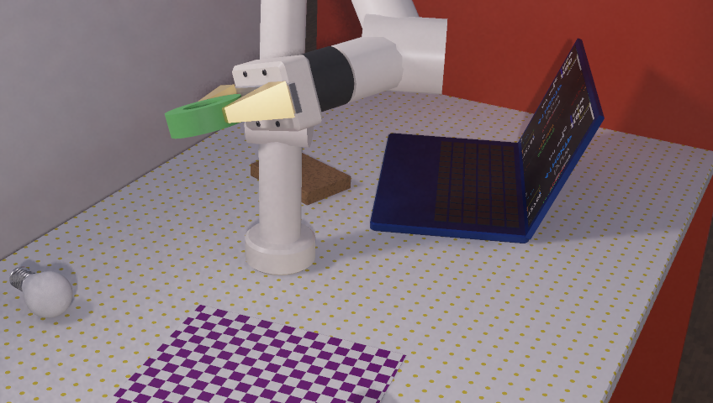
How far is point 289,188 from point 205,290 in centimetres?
15.5

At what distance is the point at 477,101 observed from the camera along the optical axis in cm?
175.0

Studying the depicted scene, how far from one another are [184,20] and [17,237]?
1.465 feet

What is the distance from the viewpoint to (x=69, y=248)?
1254 mm

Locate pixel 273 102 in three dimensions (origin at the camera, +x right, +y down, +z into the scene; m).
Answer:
(-0.063, -0.075, 0.760)

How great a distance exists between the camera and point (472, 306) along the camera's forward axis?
1169 millimetres

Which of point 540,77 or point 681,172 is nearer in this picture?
point 681,172

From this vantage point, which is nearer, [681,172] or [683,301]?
[681,172]

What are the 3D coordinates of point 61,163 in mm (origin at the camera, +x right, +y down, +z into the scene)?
(-413, -54, 1410)

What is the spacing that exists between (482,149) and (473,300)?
414 millimetres

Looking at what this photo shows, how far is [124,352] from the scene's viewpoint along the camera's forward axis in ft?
3.49

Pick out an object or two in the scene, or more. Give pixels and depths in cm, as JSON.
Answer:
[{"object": "bulb", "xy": [43, 291], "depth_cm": 108.7}]

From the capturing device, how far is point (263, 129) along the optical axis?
833 mm

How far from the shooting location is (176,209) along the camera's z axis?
4.448 feet

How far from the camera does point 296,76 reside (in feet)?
2.55

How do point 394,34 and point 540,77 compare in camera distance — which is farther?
point 540,77

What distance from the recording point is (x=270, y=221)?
3.933ft

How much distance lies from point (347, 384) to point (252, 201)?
426mm
